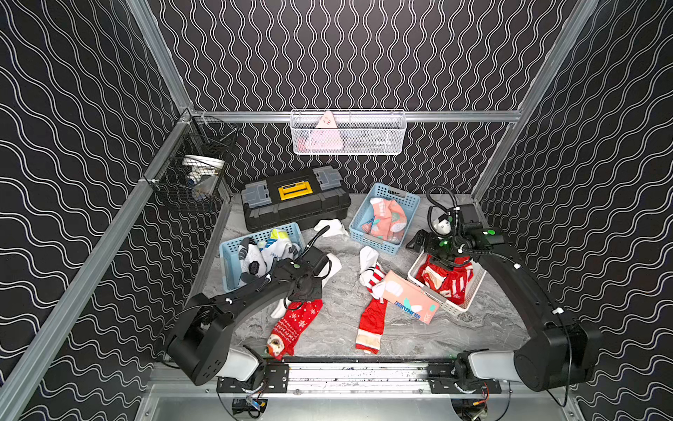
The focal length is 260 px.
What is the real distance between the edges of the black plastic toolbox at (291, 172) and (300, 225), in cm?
21.1
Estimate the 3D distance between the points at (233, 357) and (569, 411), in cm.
90.1
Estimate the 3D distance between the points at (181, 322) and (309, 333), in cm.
47.1
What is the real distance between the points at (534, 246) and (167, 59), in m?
1.31
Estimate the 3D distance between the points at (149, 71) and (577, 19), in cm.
121.2
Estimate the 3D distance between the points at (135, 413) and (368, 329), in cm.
68.4
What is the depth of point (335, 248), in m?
1.04
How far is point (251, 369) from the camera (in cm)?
63.1
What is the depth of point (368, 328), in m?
0.85
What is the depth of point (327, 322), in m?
0.87
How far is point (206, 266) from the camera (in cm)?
103.2
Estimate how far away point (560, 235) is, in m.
0.78
